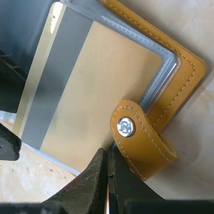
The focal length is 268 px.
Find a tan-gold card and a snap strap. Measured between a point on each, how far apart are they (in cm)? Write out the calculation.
Tan-gold card: pixel (86, 91), depth: about 13.8 cm
Snap strap: pixel (140, 141), depth: about 12.4 cm
Difference in the image plane: about 3.6 cm
Depth difference = 13.8 - 12.4 = 1.4 cm
Straight-line distance = sqrt(difference in the image plane^2 + depth difference^2) = sqrt(3.6^2 + 1.4^2) = 3.9 cm
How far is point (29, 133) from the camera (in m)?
0.16
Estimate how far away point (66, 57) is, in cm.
13.5
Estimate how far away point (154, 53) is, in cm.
12.1
